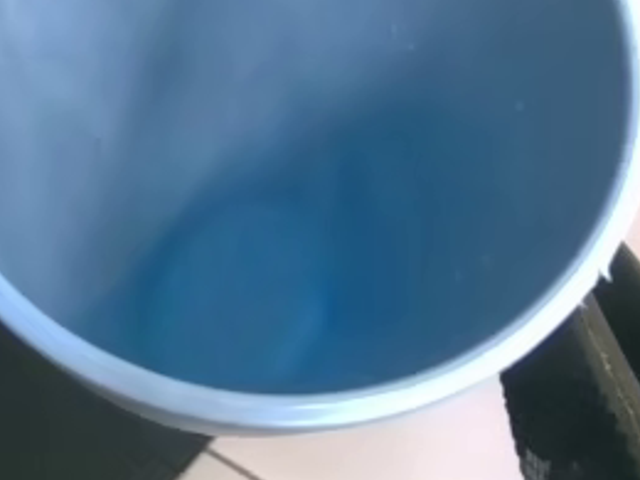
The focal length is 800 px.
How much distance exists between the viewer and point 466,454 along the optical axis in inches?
19.20

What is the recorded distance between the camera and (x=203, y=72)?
0.414 feet

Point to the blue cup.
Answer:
(279, 114)

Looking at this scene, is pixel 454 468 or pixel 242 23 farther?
pixel 454 468

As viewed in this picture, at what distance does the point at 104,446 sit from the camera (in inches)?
16.07

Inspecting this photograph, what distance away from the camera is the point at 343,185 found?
0.139 metres

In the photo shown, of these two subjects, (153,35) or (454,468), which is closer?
(153,35)

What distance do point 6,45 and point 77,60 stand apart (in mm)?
15

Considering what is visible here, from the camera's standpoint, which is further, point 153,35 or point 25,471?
point 25,471

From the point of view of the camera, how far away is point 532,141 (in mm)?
103

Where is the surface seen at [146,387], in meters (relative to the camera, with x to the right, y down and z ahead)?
(-0.014, 0.012, 0.064)

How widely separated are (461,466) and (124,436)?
19.4cm

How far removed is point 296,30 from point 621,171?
0.187ft

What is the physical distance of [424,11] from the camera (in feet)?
0.372

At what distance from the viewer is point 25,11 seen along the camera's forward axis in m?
0.099

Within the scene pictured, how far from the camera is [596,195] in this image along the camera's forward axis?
86 millimetres

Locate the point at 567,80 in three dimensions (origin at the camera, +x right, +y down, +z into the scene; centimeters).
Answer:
(2.8, -1.8, 9.7)

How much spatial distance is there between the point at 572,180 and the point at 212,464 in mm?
428
